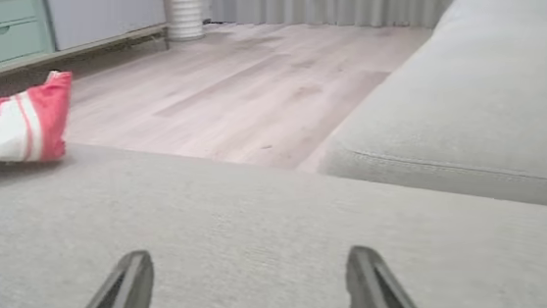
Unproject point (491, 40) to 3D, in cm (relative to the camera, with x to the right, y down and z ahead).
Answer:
(42.8, -21.9, 101.8)

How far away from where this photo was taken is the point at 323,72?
2.432m

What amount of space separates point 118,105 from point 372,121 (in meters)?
1.606

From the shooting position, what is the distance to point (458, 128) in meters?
0.597

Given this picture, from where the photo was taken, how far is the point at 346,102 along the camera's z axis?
1.971 meters

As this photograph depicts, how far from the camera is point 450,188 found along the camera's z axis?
55.1cm

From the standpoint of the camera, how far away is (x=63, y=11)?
7.812 feet

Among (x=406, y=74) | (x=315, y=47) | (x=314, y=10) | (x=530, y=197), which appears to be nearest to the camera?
(x=530, y=197)

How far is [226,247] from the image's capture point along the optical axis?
30.7 centimetres

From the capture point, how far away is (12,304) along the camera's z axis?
262 mm

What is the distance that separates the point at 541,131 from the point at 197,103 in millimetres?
1602

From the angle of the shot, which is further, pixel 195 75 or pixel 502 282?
pixel 195 75

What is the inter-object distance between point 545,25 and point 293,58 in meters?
1.718

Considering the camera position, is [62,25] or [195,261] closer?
[195,261]

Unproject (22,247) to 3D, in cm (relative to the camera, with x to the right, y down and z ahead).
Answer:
(-17.4, 6.4, 31.9)

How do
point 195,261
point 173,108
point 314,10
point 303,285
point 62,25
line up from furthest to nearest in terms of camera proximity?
1. point 314,10
2. point 62,25
3. point 173,108
4. point 195,261
5. point 303,285

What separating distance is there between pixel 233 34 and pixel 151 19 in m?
0.790

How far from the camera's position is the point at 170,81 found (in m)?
2.417

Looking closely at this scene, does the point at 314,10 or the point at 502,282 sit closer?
the point at 502,282

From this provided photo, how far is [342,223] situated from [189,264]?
0.112 metres

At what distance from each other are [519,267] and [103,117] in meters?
1.825

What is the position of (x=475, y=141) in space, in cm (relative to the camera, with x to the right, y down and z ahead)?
(22.9, -1.2, 57.0)

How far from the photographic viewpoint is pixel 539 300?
0.826 ft
